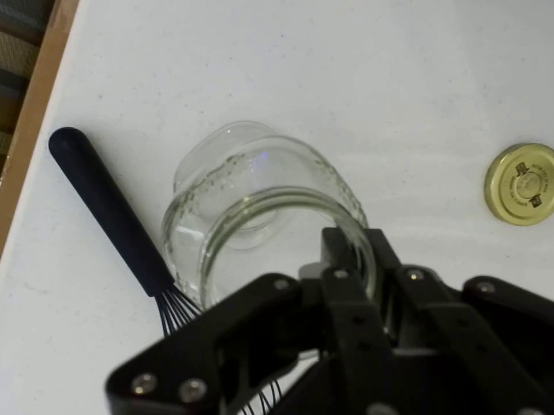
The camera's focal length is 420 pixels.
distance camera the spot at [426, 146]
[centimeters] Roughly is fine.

32 centimetres.

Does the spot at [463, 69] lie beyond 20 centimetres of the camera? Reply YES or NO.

YES

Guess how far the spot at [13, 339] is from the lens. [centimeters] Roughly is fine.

Looks like 30 centimetres.

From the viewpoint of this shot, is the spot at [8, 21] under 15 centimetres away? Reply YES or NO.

NO

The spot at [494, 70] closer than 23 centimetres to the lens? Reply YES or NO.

NO

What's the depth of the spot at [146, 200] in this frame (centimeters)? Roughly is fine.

Around 30 centimetres.

